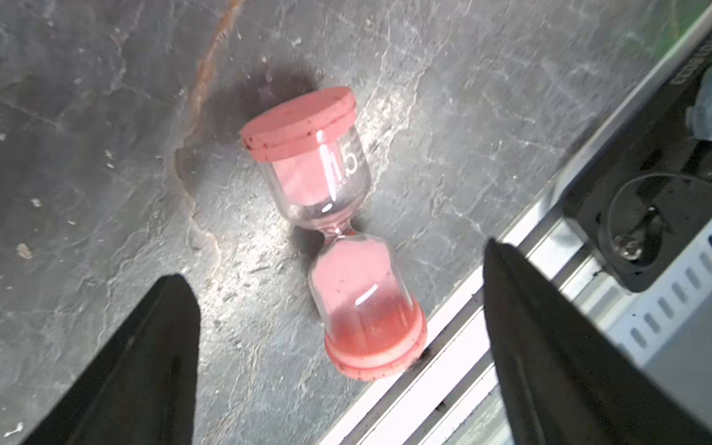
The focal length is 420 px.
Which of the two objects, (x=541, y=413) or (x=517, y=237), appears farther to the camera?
(x=517, y=237)

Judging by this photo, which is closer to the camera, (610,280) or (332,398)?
(332,398)

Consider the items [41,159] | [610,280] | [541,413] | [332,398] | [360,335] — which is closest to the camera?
[541,413]

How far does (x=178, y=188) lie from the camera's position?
15.7cm

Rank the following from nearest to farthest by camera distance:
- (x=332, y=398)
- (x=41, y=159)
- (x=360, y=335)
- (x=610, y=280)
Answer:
(x=41, y=159), (x=360, y=335), (x=332, y=398), (x=610, y=280)

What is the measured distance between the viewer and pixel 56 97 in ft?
0.43

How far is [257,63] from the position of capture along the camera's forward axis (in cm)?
16.2

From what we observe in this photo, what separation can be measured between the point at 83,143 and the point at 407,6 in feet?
0.48

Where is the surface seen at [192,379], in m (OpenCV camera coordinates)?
(-0.035, 0.031, 0.090)

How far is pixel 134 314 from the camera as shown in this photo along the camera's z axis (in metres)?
0.08

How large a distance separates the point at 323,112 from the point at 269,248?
0.06 m

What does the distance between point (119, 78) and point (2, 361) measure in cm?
10.5

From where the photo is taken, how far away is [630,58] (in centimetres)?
24.7

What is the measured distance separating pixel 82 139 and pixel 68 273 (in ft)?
0.15

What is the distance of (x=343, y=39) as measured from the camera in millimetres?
177

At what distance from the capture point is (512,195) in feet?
0.76

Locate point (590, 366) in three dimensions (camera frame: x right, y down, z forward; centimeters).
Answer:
(3.3, 1.9, 7.3)

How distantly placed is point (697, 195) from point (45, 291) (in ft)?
1.03

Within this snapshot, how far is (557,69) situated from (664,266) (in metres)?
0.12

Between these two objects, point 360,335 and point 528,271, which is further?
point 360,335

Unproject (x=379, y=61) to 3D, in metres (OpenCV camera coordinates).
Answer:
(0.010, -0.068, 0.186)

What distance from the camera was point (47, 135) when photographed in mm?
132

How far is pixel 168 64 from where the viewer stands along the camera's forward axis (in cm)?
14.7
